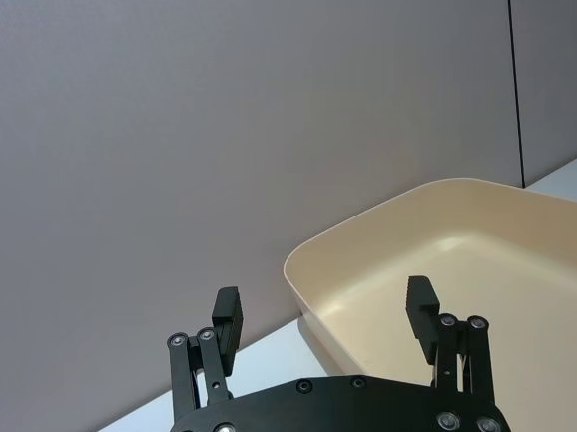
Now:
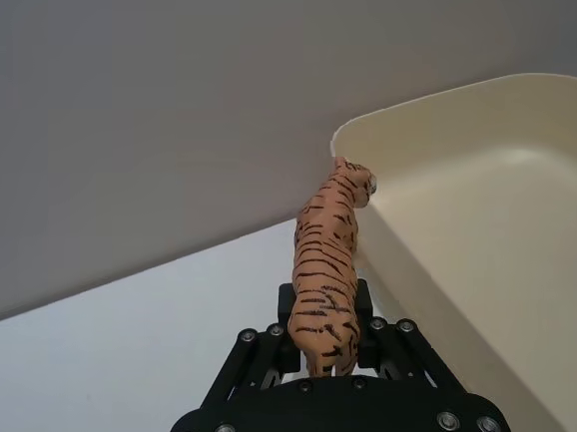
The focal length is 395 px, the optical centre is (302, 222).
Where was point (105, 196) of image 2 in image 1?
[100, 337]
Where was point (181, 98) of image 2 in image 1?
[148, 253]
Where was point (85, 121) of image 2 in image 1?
[80, 284]
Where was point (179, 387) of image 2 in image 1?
out of view
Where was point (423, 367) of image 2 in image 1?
on the gripper
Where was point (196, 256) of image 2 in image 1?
hidden
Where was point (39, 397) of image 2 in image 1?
out of view
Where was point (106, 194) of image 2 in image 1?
[100, 335]
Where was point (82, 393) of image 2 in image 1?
out of view
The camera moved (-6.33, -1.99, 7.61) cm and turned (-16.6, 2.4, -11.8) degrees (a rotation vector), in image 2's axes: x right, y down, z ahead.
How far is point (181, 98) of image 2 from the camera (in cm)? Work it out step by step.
Same point in image 1: (148, 253)
Lens distortion: small
Without the rotation = (148, 253) rotated by (16.6, -2.4, 11.8) degrees = (132, 101)
Disparity in x = 132 - 181 = -49 px
Pixels from centre = 132 - 302 = -170 px
Depth = (focal length · move right - pixels from centre · move ahead) / disparity = (395 · (-6.33) - (-170) · 7.61) / (-49) = (-2500.35 - (-1293.7)) / (-49) = -1206.65 / (-49) = 24.6 cm
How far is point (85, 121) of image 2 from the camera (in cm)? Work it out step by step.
Same point in image 1: (80, 284)
Lens distortion: small
Without the rotation = (80, 284) rotated by (16.6, -2.4, 11.8) degrees = (58, 119)
Disparity in x = 58 - 85 = -27 px
Pixels from centre = 58 - 302 = -244 px
Depth = (focal length · move right - pixels from centre · move ahead) / disparity = (395 · (-6.33) - (-244) · 7.61) / (-27) = (-2500.35 - (-1856.84)) / (-27) = -643.51 / (-27) = 23.8 cm
